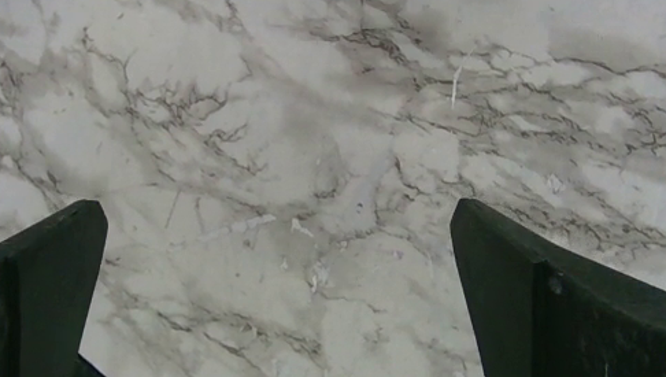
farther target (the spot at pixel column 600, row 255, the spot at pixel column 182, row 320): spot at pixel column 182, row 320
the spot at pixel column 165, row 281 distance from lens (cm): 42.9
farther target (the spot at pixel column 37, row 270, the spot at pixel column 302, row 4): spot at pixel column 302, row 4
